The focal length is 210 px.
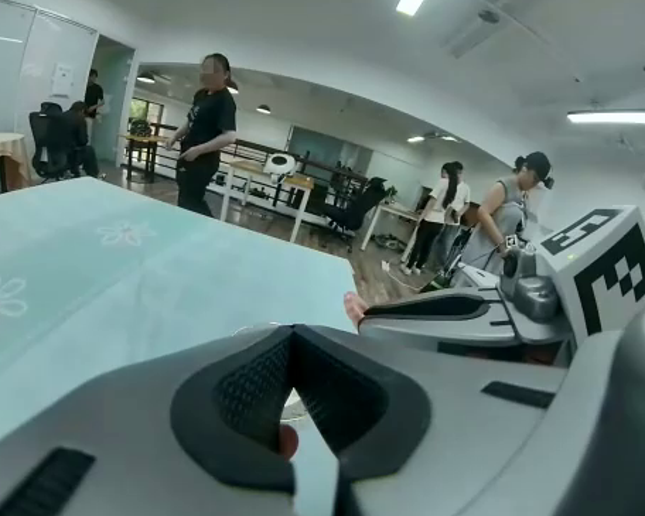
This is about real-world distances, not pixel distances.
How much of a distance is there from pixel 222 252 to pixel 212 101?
1211mm

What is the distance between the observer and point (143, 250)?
38.9cm

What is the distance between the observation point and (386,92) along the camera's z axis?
96.43 inches

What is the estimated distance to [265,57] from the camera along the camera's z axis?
6.976 feet

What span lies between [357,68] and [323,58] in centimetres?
49.3

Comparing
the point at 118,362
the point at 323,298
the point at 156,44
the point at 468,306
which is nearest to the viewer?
the point at 468,306

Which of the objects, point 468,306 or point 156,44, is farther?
point 156,44

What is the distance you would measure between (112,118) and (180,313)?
14.031 feet

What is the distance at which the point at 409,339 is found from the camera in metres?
0.130

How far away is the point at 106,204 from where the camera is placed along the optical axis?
46.1cm

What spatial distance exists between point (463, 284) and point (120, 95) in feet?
16.128

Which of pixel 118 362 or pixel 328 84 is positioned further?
pixel 328 84

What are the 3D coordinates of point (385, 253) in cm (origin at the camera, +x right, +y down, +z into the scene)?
(96.3, -5.4, 328.5)

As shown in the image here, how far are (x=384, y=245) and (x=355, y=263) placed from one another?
1247 millimetres

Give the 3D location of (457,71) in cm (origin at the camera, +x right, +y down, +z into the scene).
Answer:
(217.6, -265.9, 228.6)

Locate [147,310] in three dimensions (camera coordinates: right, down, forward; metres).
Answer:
(-0.283, 0.098, 0.284)

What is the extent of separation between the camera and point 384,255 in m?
3.187

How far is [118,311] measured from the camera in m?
0.251

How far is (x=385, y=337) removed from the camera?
14.1cm

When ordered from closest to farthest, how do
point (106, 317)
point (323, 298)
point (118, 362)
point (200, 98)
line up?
point (118, 362)
point (106, 317)
point (323, 298)
point (200, 98)

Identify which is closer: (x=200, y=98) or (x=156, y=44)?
(x=200, y=98)

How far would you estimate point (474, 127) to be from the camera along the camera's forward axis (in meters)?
2.671

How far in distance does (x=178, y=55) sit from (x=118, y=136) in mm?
1695
